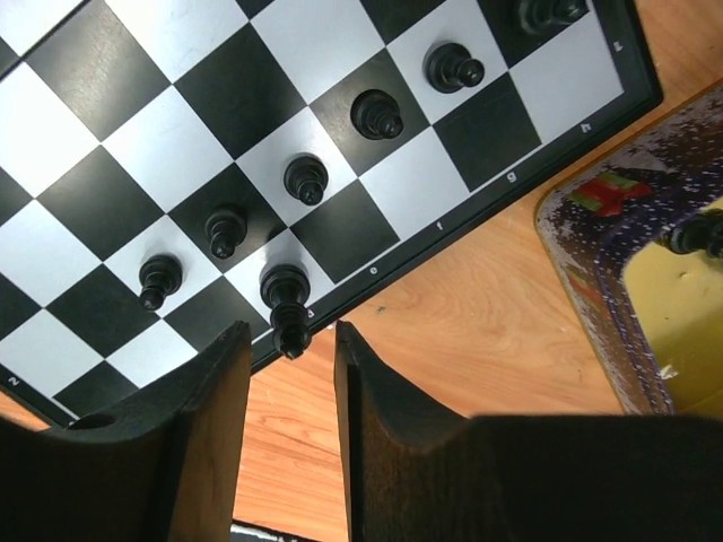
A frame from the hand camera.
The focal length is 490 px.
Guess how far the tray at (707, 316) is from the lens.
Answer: 26.4 centimetres.
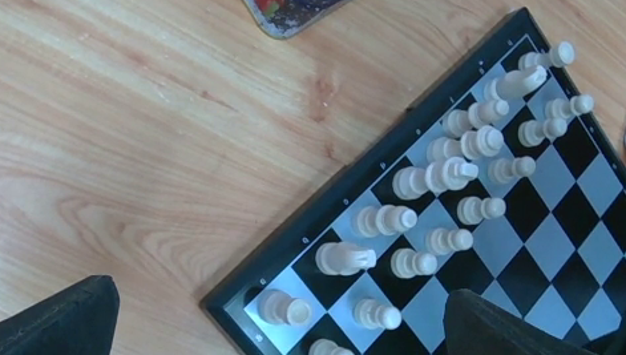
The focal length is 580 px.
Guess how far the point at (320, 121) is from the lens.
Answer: 32.7 centimetres.
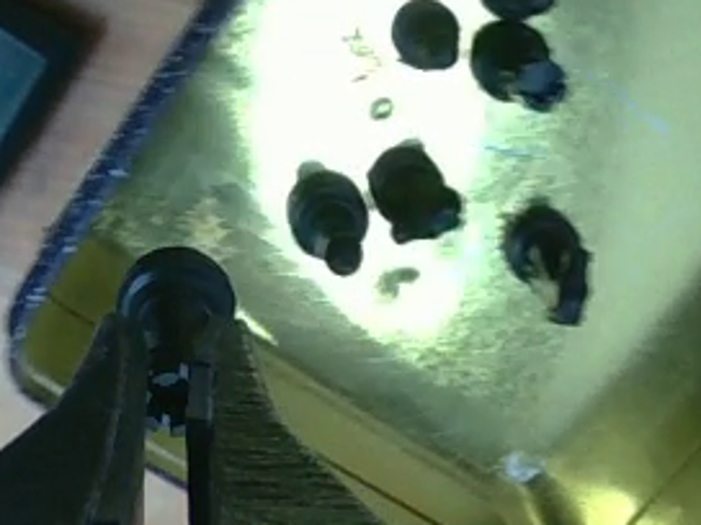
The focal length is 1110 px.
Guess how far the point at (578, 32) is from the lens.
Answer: 25.3 centimetres.
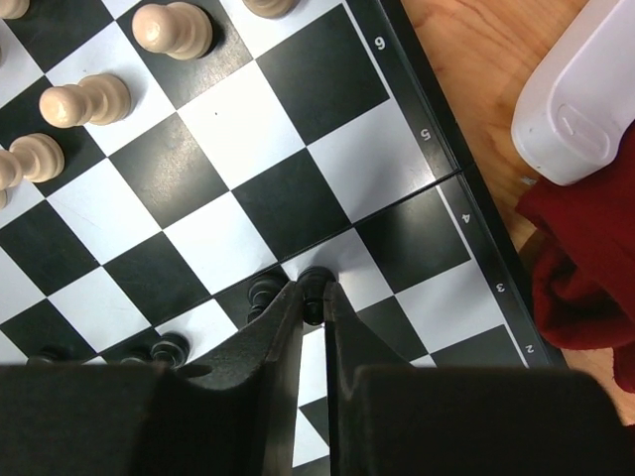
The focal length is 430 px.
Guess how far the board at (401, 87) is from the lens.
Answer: 13.3 centimetres.
